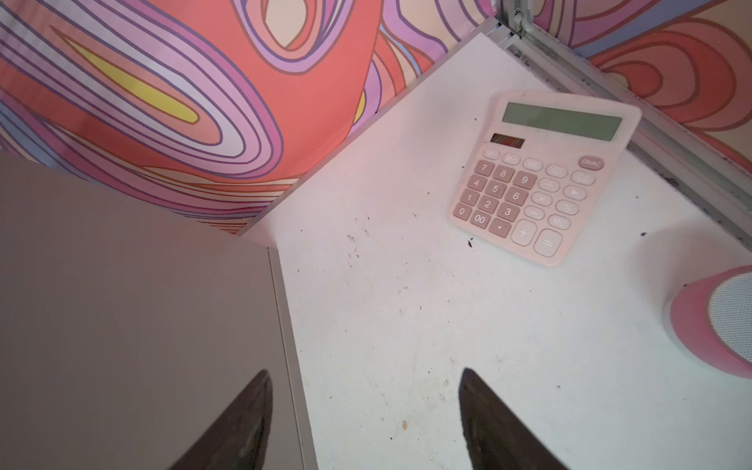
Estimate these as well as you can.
**Question:** How far would my fingertips travel in a straight line to get to the pink calculator at pixel (541, 165), in mm? A rough figure will do. Digits only.
**Answer:** 275

